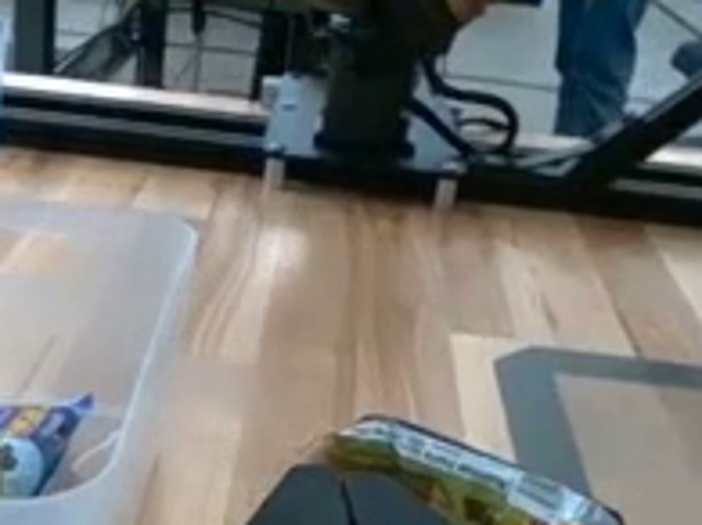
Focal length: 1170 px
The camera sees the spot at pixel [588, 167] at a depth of 76.6 cm.
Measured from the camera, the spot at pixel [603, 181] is 77.0 cm away.
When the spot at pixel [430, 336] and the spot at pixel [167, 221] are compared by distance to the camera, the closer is the spot at pixel [167, 221].
